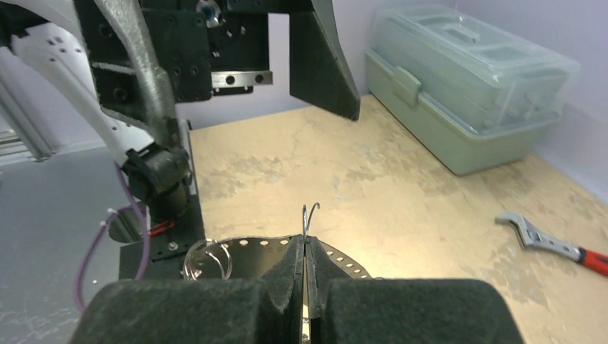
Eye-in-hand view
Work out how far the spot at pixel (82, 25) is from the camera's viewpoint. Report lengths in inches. 5.7 inches
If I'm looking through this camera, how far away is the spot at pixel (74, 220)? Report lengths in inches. 21.4 inches
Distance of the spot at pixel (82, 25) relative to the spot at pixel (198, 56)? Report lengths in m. 0.055 metres
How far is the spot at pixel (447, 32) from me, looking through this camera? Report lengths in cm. 64.3 centimetres
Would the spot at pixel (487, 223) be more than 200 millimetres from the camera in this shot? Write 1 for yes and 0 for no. 1
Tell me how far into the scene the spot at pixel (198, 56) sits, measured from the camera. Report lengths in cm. 18.0 centimetres
